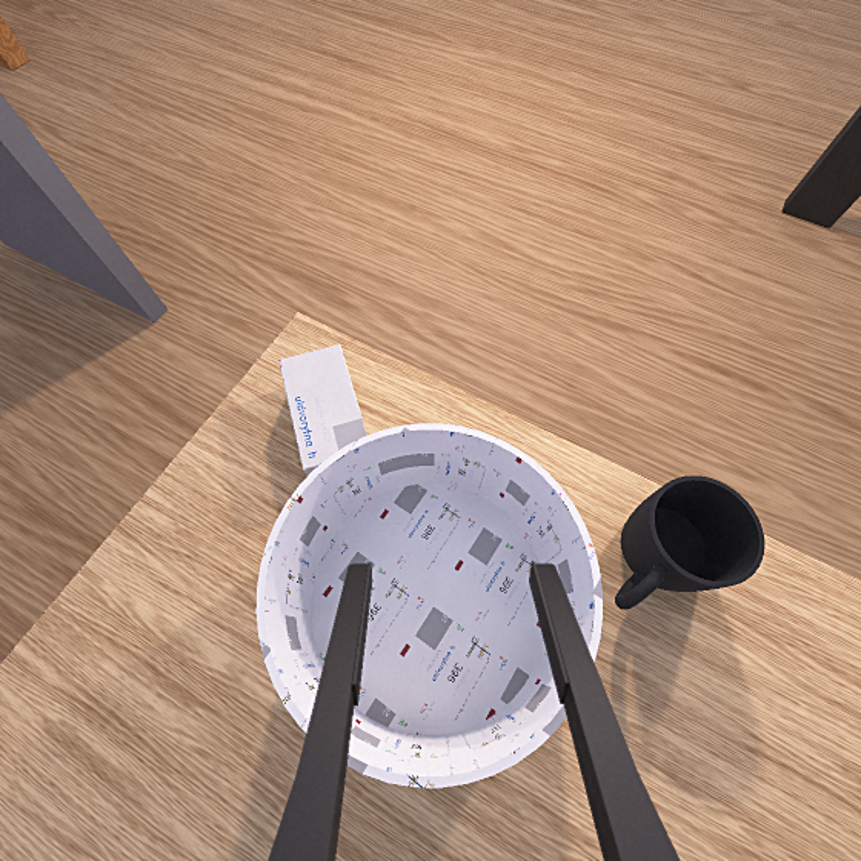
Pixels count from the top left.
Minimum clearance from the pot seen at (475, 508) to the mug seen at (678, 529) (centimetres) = 3.8
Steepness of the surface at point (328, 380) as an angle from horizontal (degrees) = 0
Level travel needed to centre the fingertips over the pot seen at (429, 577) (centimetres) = 1.8
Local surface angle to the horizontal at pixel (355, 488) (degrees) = 89
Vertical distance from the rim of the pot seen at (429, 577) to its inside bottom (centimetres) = 11.2
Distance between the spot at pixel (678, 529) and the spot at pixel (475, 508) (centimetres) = 17.5
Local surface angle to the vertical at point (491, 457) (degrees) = 0
